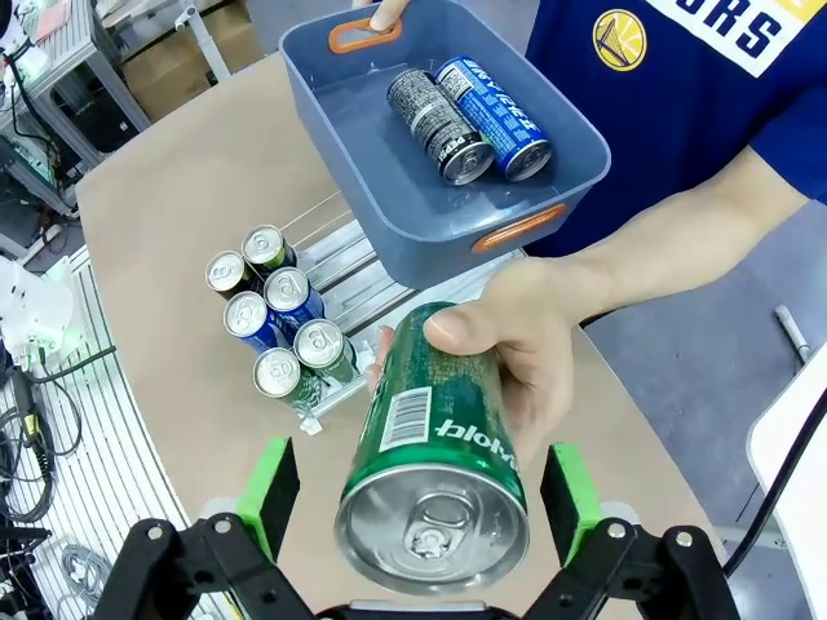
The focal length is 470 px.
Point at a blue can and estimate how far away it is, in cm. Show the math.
Pixel: (297, 302)
Edges: (276, 313), (313, 288)
Size in the image = √((313 - 276)² + (313 - 288)²) = 45 px
Physical size ≈ 4.9 cm
Distance = focal length · physical size / size in the image = 470 · 4.9 / 45 = 51.2 cm
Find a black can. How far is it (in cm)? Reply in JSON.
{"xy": [452, 142], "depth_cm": 36.6}
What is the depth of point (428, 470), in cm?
10.9
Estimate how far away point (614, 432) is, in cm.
56.3
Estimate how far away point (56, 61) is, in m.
1.12
